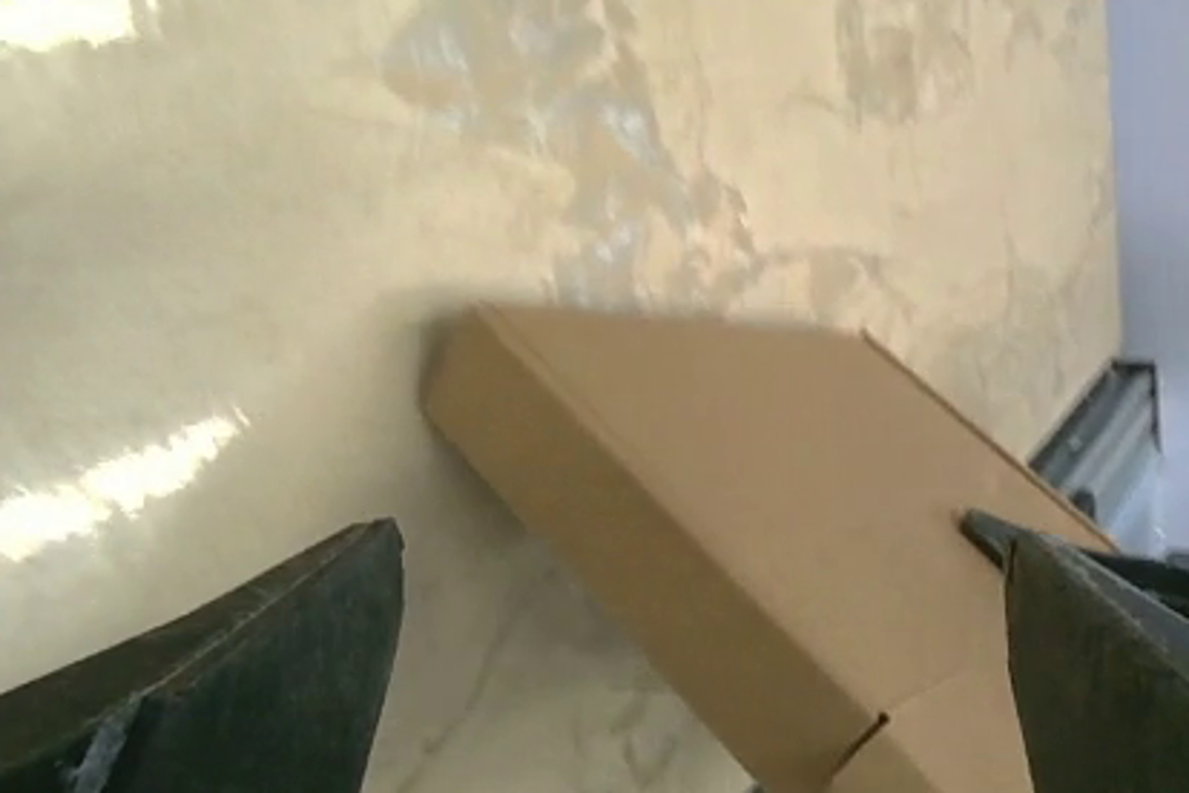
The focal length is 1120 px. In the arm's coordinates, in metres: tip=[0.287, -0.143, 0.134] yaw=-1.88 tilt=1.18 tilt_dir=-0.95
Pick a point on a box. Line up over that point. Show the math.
Box: at (756, 492)
Going straight down, the gripper lands at: (176, 476)
Error right in the picture ≈ 0.093 m
Error up in the picture ≈ -0.007 m
Picture right, in the arm's axes = (cos(yaw), sin(yaw)) = (cos(-1.88), sin(-1.88)) = (-0.304, -0.953)
Picture up, in the arm's axes = (-sin(yaw), cos(yaw)) = (0.953, -0.304)
Move = error right × picture right + error up × picture up = 0.093 × (-0.304, -0.953) + (-0.007) × (0.953, -0.304) = (-0.035, -0.087) m
Target = tip + move = (0.287, -0.143) + (-0.035, -0.087) = (0.252, -0.230) m
Distance to move = √((-0.035)² + (-0.087)²) = 0.094 m
Lined up to begin with (within 0.02 m)? 0.094 ≥ 0.02, so no
